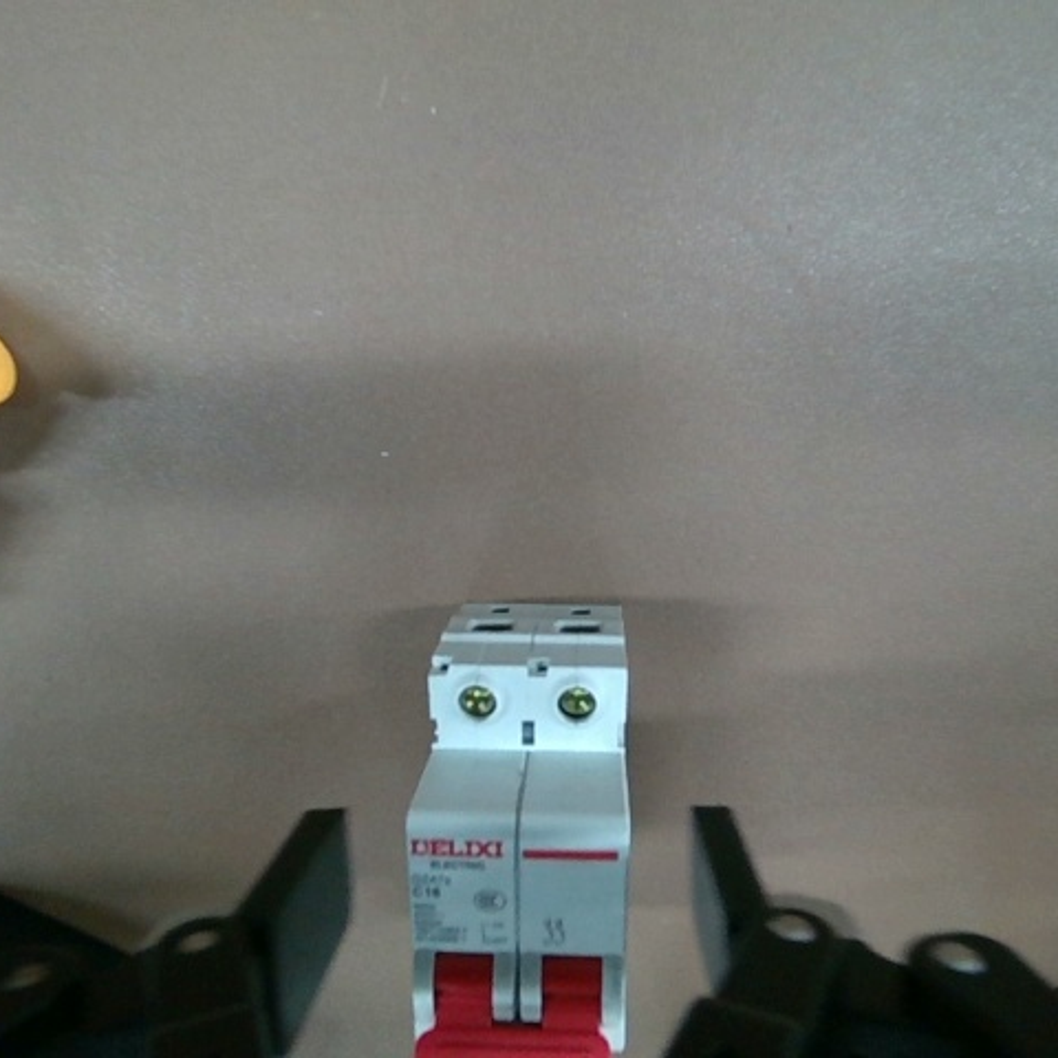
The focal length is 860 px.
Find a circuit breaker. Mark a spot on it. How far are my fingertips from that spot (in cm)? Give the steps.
Where the fingertips would meet: pixel (517, 843), depth ≈ 16.4 cm
Circuit breaker: pixel (516, 821), depth ≈ 13.7 cm
Ahead = object depth - fingertip depth = 13.7 - 16.4 = -2.7 cm
Right of the fingertips ≈ 0.2 cm
Down from the fingertips ≈ -1.3 cm
Straight-line distance = √(ahead² + right² + down²) = √((-2.7)² + 0.2² + (-1.3)²) = 3.0 cm
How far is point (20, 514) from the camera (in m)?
0.19
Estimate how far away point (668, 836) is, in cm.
20.5
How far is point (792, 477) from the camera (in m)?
0.18
